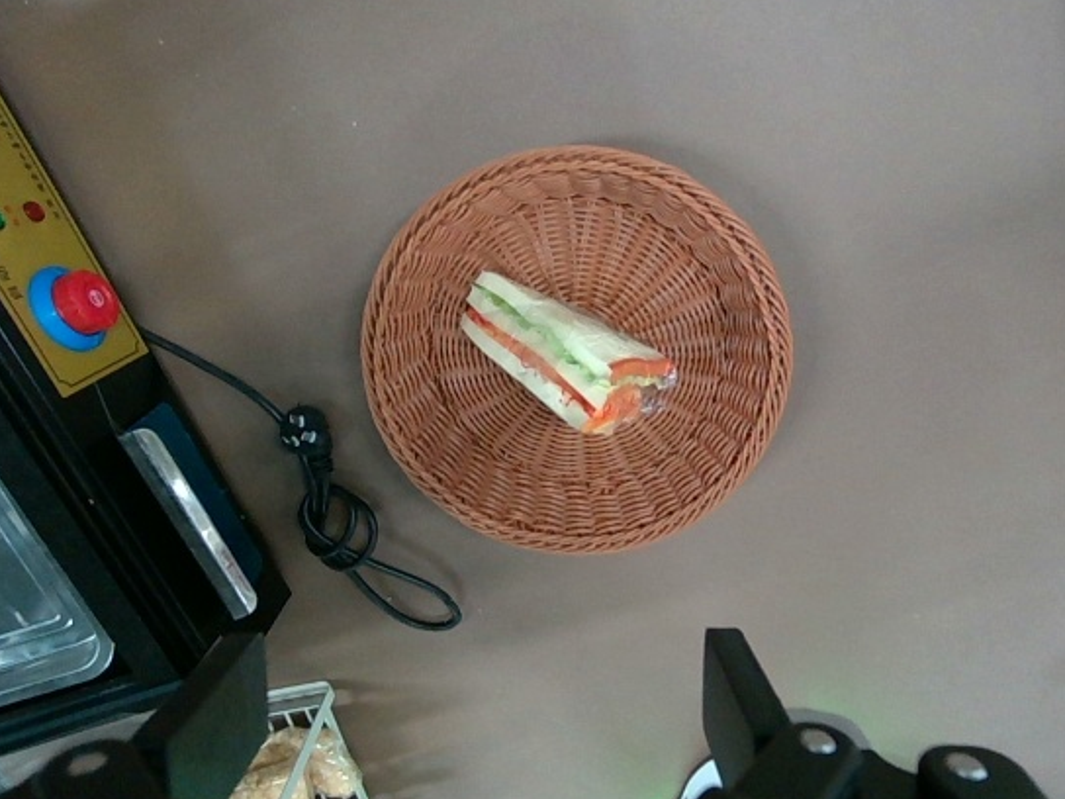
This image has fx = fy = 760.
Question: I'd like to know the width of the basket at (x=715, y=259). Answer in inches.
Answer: 11.6 inches

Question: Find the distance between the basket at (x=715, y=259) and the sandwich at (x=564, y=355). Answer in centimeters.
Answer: 12.3 centimeters

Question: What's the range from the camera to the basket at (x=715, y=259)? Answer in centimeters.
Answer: 51.7 centimeters

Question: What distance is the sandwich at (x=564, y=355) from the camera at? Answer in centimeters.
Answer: 49.5 centimeters

